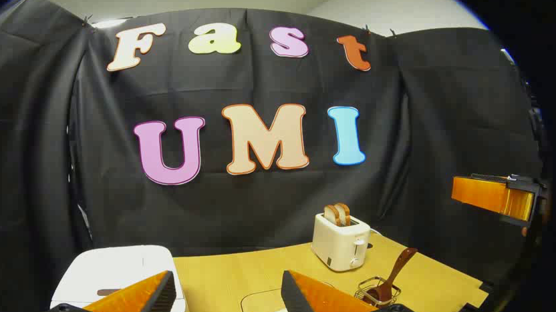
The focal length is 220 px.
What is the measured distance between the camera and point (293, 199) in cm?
86.0

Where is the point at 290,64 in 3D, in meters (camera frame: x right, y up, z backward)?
(0.073, 0.456, -0.861)

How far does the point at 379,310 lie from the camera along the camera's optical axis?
0.218ft

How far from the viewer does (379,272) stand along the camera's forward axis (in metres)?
0.532

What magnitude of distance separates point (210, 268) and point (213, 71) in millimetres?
841

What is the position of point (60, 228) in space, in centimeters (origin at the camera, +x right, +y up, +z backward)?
(-77.9, -27.6, -42.4)

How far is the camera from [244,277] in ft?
1.762

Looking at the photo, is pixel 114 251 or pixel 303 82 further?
pixel 303 82

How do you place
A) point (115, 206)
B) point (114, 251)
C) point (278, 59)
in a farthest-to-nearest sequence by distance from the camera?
point (278, 59)
point (115, 206)
point (114, 251)

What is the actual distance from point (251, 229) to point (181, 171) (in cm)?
38.7

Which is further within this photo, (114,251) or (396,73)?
(396,73)

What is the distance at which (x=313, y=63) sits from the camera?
2.891 feet

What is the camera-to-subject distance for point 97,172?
610mm

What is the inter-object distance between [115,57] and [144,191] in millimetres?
748

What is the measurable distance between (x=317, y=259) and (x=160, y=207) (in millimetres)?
637

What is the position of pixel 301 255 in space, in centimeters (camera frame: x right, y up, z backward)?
(9.9, -40.0, -69.5)

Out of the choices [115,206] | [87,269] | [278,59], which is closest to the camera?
[87,269]

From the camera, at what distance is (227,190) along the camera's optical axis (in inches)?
31.06

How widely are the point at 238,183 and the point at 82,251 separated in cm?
74.6

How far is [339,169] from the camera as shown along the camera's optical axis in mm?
901

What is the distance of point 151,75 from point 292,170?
0.747 metres

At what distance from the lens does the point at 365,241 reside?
1.797 ft

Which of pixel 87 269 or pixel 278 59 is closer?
pixel 87 269
